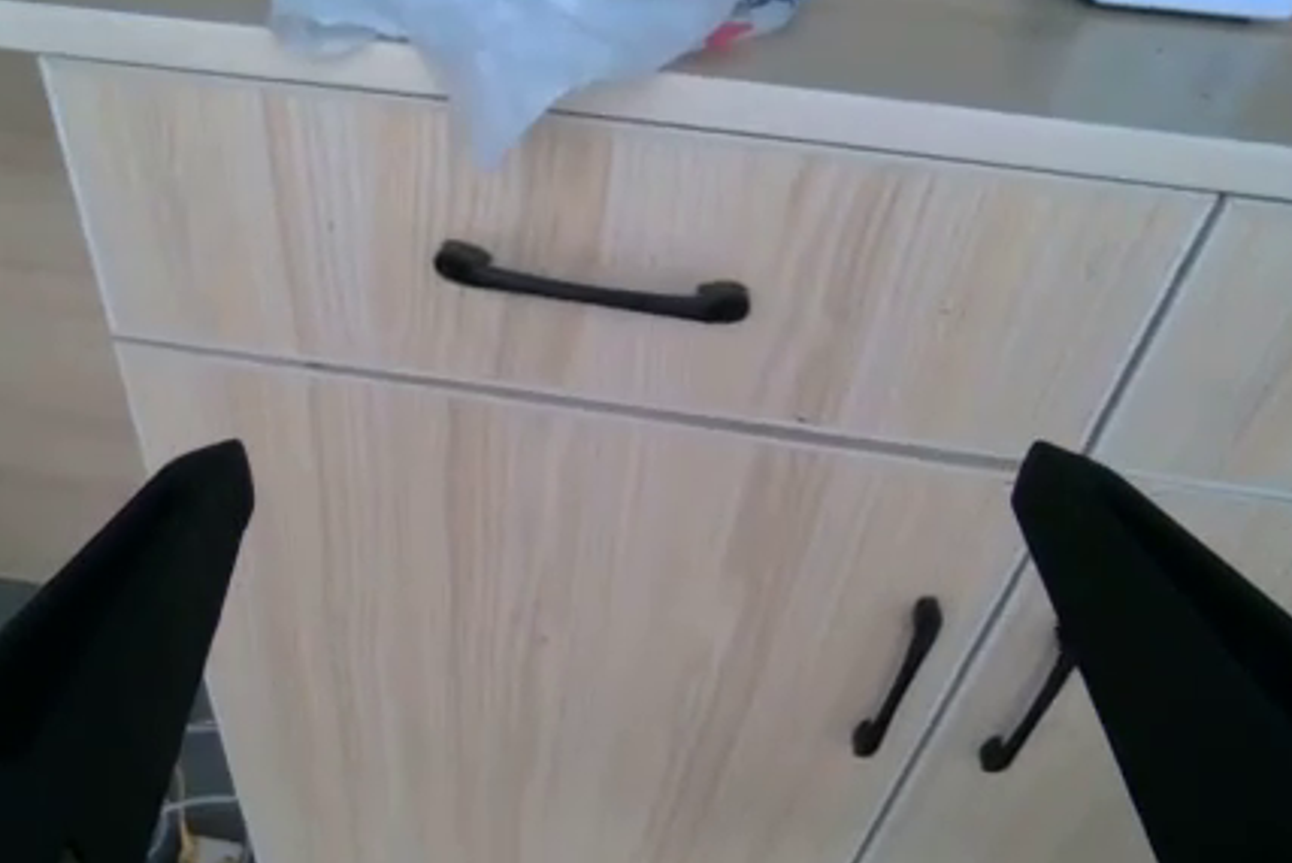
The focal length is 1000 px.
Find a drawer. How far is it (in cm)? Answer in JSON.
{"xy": [954, 283], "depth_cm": 38.7}
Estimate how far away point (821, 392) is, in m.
0.429
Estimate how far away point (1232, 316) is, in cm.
38.2
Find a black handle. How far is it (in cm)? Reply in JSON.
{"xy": [464, 264], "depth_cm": 39.5}
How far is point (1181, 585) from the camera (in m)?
0.100
